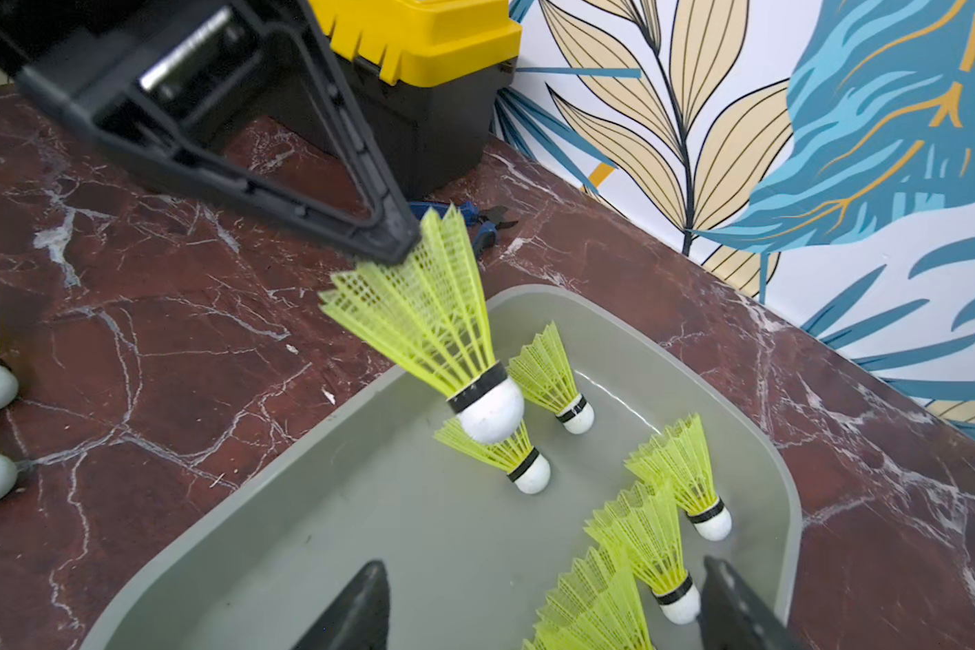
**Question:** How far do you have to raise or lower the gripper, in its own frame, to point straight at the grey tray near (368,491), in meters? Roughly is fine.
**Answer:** 0.14 meters down

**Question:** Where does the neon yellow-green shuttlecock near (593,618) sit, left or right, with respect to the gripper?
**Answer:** right

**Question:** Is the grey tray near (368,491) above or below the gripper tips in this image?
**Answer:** above

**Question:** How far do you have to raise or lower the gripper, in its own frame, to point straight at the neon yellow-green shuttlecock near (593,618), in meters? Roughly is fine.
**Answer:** 0.15 meters down

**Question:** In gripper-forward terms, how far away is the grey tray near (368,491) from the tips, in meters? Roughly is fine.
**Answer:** ~0.16 meters

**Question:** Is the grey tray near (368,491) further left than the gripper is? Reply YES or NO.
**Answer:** YES

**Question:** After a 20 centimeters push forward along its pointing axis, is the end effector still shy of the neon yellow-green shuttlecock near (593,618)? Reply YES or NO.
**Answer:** NO

